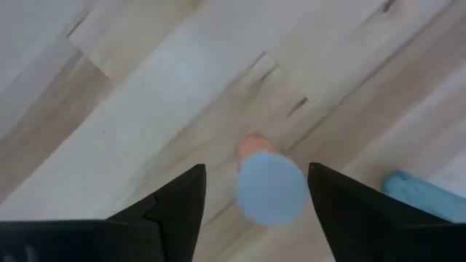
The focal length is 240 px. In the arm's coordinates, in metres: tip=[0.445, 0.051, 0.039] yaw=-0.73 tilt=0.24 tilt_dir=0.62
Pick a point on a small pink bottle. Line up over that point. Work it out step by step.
Small pink bottle: pixel (269, 183)
Where the gripper would land: (257, 174)
Gap right in the picture ≈ 0.002 m
Gap up in the picture ≈ 0.004 m
Picture right, in the arm's axes = (cos(yaw), sin(yaw)) = (cos(-0.73), sin(-0.73)) = (0.745, -0.667)
Picture up, in the arm's axes = (-sin(yaw), cos(yaw)) = (0.667, 0.745)
Move = gap right × picture right + gap up × picture up = 0.002 × (0.745, -0.667) + 0.004 × (0.667, 0.745) = (0.004, 0.002) m
Goal = tip + move = (0.445, 0.051) + (0.004, 0.002) = (0.449, 0.053) m
Distance to move = √(0.004² + 0.002²) = 0.004 m
Lined up already (within 0.02 m)? 0.004 < 0.02, so yes
